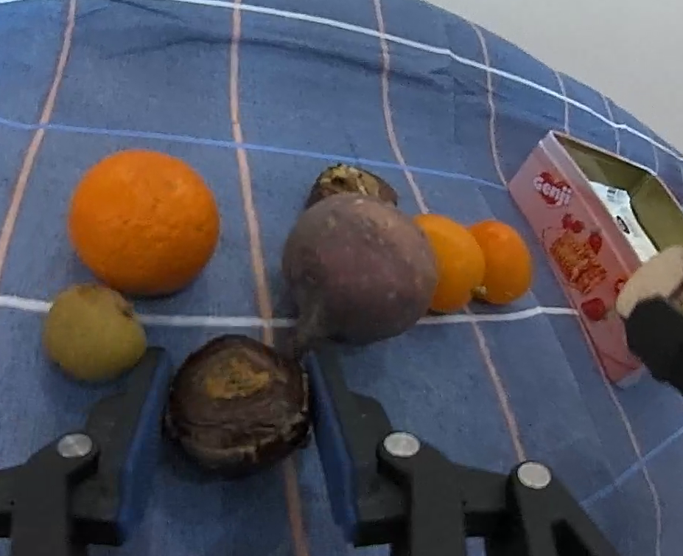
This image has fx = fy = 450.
the spot at (x=498, y=184) or the spot at (x=276, y=38) farther away = spot at (x=498, y=184)
range to the spot at (x=277, y=172) (millimeters) = 196
d(the spot at (x=276, y=38), the spot at (x=527, y=324)) (millimeters) = 195
